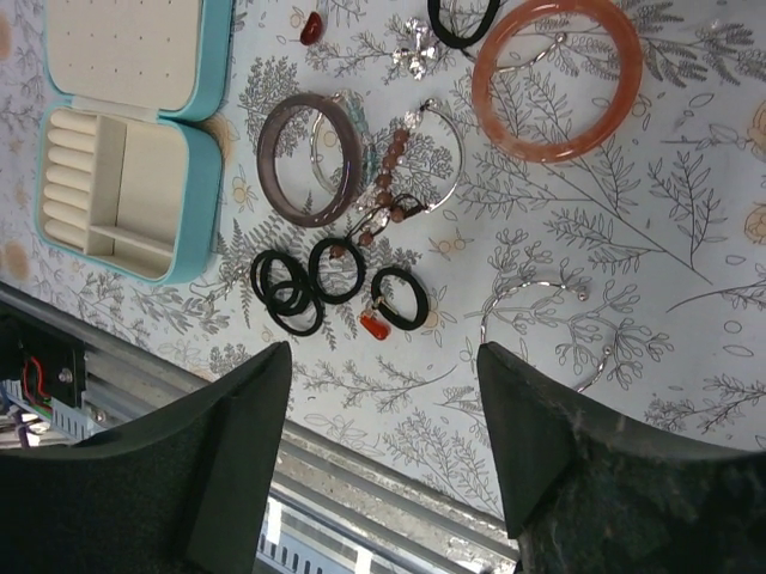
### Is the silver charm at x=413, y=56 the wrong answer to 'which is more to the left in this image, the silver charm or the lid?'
yes

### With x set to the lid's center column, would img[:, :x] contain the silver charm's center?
no

